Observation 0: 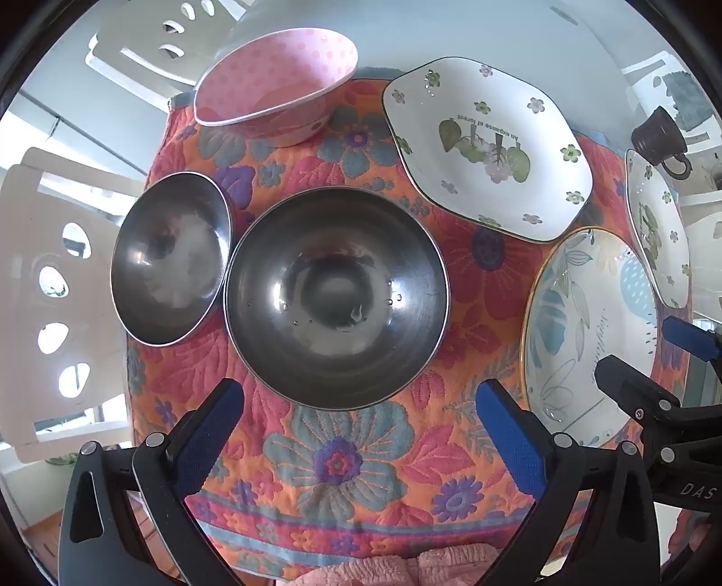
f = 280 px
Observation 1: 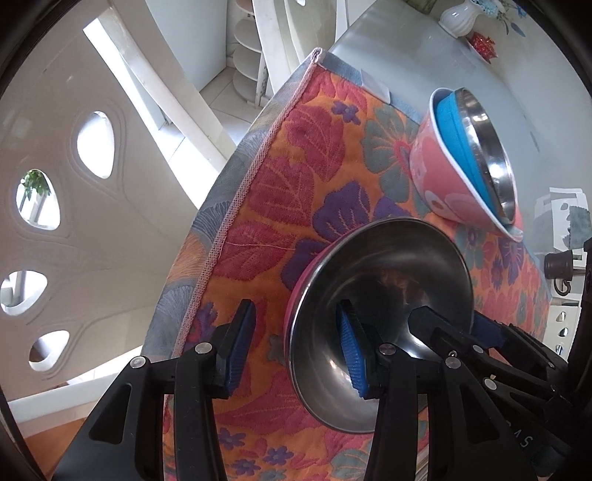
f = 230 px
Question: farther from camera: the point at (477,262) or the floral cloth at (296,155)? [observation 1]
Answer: The point at (477,262)

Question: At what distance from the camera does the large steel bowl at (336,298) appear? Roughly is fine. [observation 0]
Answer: 0.18 m

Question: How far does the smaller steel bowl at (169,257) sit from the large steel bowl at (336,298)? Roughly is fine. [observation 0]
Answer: 0.15 m

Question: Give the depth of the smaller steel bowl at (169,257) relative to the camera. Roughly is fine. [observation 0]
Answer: 0.20 m

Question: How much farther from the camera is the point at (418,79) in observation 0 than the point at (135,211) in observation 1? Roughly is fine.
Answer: 0.03 m

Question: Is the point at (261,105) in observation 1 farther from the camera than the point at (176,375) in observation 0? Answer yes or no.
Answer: Yes

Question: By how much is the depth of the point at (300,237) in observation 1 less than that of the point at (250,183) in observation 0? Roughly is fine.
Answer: 0.07 m

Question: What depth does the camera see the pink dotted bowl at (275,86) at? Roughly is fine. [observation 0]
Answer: 0.20 m

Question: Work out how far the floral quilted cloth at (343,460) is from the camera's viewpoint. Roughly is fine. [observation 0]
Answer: 0.19 m

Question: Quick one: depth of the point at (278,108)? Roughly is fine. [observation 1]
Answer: 0.14 m

